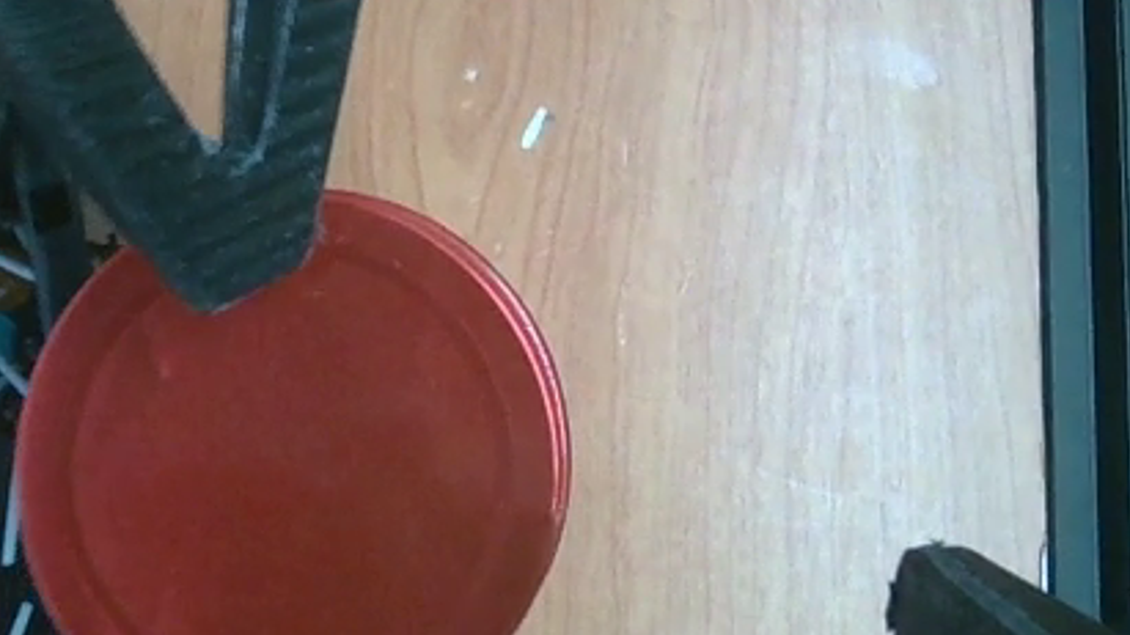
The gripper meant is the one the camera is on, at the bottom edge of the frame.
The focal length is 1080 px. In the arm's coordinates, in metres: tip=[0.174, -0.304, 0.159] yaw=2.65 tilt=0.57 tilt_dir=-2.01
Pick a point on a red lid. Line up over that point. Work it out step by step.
Red lid: at (295, 496)
Going straight down, the gripper lands at: (451, 566)
Gap right in the image ≈ -0.018 m
Gap up in the image ≈ 0.008 m
Image right, in the arm's axes = (cos(yaw), sin(yaw)) = (cos(2.65), sin(2.65)) = (-0.882, 0.472)
Image up, in the arm's axes = (-sin(yaw), cos(yaw)) = (-0.472, -0.882)
Move = gap right * image right + gap up * image up = -0.018 * (-0.882, 0.472) + 0.008 * (-0.472, -0.882) = (0.012, -0.016) m
Target = tip + move = (0.174, -0.304) + (0.012, -0.016) = (0.186, -0.320) m
Distance to move = sqrt(0.012^2 + (-0.016)^2) = 0.02000 m
Lined up to begin with (within 0.02 m)? 0.02000 >= 0.02, so no
